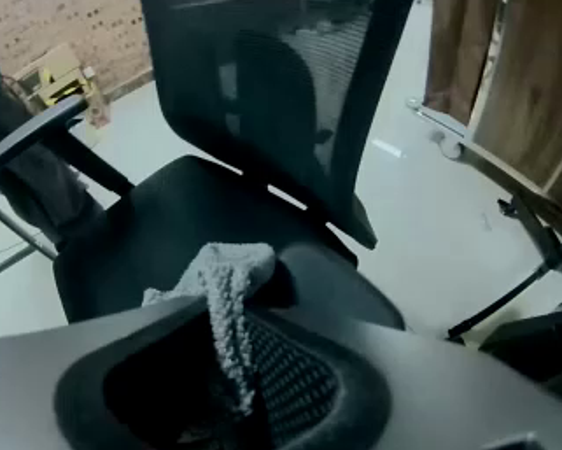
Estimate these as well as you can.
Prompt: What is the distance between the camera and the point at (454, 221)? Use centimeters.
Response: 96.8

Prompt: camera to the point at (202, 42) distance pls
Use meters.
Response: 0.310

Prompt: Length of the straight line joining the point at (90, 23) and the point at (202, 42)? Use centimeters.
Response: 250.8

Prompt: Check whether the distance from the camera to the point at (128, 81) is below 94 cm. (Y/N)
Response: N

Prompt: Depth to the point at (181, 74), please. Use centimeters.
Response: 38.1

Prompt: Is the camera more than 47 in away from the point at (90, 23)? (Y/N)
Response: Y

